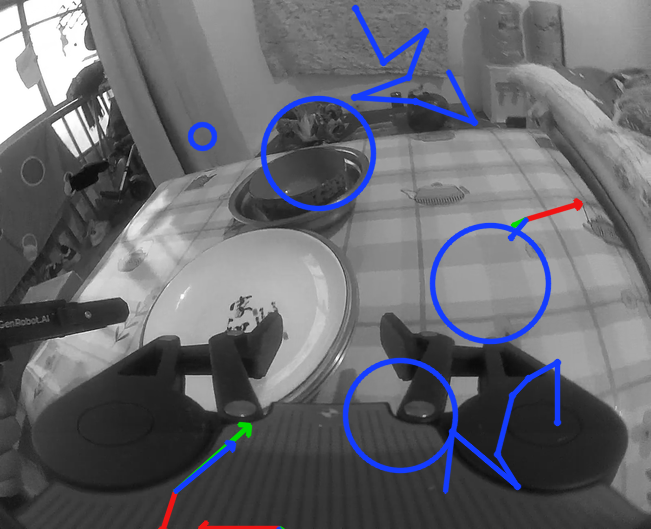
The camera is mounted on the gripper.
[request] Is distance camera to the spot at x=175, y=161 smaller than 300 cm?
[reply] yes
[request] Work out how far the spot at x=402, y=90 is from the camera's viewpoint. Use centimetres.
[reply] roughly 179 cm
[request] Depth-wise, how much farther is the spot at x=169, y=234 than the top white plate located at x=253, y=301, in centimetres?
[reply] roughly 17 cm
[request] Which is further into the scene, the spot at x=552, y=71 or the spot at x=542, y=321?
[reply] the spot at x=552, y=71
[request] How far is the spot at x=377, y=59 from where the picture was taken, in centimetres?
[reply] roughly 168 cm
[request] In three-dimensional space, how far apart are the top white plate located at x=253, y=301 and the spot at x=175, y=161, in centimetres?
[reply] roughly 157 cm
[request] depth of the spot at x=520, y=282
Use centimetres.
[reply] roughly 21 cm
